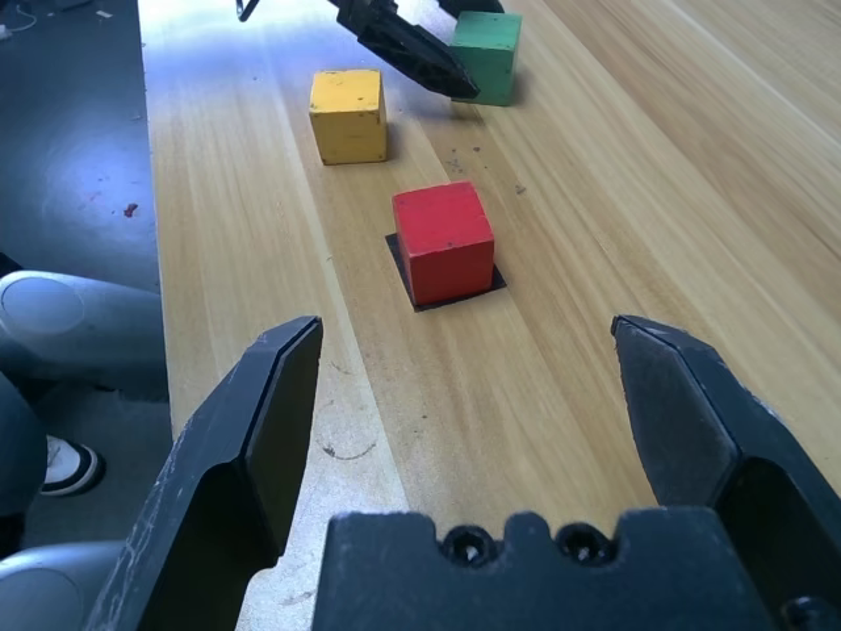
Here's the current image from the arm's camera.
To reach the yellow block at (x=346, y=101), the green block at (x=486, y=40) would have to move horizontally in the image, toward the left.
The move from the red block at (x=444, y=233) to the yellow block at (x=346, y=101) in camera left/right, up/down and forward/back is 2.1 inches left, 3.3 inches up and 2.2 inches forward.
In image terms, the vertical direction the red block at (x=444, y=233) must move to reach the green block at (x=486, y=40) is up.
